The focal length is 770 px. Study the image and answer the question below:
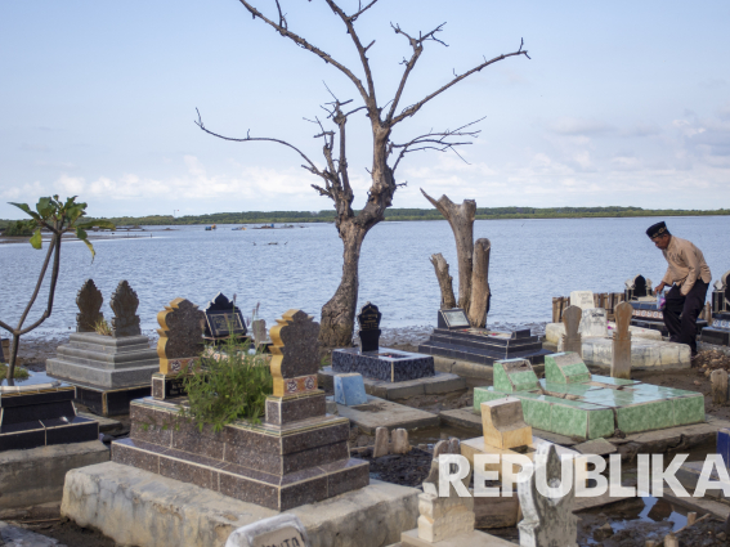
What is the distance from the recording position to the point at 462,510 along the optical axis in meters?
5.29

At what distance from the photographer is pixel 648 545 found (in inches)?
210

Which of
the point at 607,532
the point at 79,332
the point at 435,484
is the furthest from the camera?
the point at 79,332

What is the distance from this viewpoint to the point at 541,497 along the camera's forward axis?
443 centimetres

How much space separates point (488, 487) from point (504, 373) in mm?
3154

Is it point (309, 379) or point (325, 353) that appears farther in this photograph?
point (325, 353)

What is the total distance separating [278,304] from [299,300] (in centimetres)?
203

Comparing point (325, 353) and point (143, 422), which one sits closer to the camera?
point (143, 422)

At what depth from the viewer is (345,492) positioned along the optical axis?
19.4ft

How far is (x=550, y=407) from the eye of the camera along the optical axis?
29.9ft

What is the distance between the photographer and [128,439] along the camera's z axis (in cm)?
703

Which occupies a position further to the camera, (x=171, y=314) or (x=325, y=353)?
(x=325, y=353)

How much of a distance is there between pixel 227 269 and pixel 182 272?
3.53 meters

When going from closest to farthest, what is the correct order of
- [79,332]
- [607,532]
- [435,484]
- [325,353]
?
[435,484]
[607,532]
[79,332]
[325,353]

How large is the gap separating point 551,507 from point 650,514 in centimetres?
261

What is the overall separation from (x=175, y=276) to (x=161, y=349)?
142 feet

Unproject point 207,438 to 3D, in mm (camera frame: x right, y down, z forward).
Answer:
(-1256, 1326, 6231)

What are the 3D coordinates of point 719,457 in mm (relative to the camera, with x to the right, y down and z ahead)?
(3354, 1746, 7055)

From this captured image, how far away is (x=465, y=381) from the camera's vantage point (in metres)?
12.8

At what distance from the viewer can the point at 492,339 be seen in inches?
538

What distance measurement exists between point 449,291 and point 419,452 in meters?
8.79

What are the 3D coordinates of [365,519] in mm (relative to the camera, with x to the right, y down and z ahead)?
(2, 1807, 5618)

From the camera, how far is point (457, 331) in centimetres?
1441
